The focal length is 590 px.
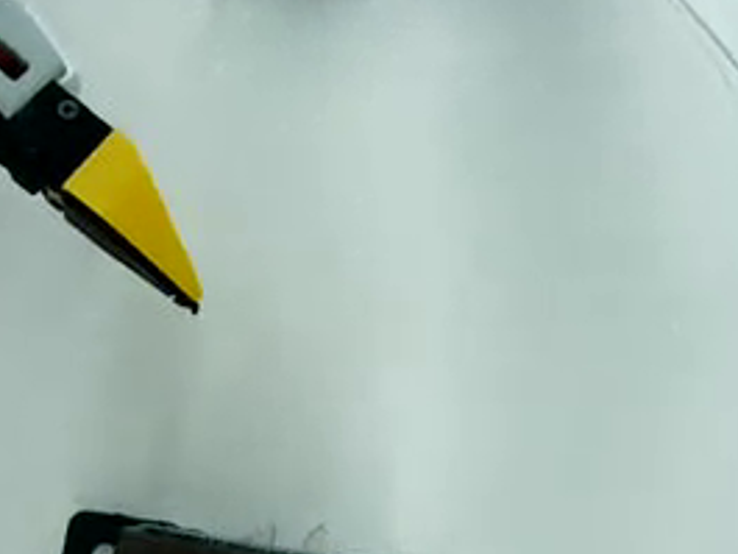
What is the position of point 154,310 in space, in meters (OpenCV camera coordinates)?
(-0.078, 0.011, 0.207)

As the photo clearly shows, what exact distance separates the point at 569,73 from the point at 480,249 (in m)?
0.132

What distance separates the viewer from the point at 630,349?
0.224 m

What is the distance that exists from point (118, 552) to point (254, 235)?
131mm

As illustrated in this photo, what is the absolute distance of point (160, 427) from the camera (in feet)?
0.617

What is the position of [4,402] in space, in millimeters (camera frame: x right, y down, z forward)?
(-134, 43, 184)

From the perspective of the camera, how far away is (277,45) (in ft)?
0.907

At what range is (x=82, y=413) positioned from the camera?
18.6 centimetres

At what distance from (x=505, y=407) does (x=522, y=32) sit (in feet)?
0.690

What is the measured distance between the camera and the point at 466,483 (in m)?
0.193

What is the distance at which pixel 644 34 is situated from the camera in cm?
32.5

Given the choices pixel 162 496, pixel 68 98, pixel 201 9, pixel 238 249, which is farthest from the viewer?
pixel 201 9

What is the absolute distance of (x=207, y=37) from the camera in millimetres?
277

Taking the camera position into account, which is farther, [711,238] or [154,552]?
[711,238]

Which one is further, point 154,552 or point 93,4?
point 93,4

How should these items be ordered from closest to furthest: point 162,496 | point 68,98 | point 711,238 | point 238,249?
point 68,98 < point 162,496 < point 238,249 < point 711,238

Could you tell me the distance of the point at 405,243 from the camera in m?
0.231

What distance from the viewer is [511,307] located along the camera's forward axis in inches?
8.84

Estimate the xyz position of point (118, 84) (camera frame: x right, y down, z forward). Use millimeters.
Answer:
(-114, -98, 258)

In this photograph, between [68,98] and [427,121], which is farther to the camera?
[427,121]

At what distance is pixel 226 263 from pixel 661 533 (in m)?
0.197

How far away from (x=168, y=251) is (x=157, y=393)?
74mm

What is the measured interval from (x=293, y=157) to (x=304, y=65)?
0.191 ft
